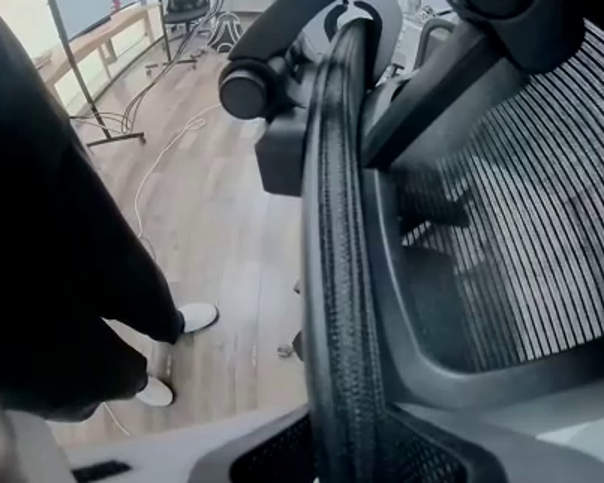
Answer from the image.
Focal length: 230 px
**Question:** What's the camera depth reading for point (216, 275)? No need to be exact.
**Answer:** 114 cm

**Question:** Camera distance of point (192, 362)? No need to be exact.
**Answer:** 94 cm

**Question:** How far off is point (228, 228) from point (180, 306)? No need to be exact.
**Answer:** 46 cm

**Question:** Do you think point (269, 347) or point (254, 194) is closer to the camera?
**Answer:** point (269, 347)

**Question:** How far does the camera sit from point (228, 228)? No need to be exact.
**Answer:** 126 cm

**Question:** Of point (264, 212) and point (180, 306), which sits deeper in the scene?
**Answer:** point (264, 212)

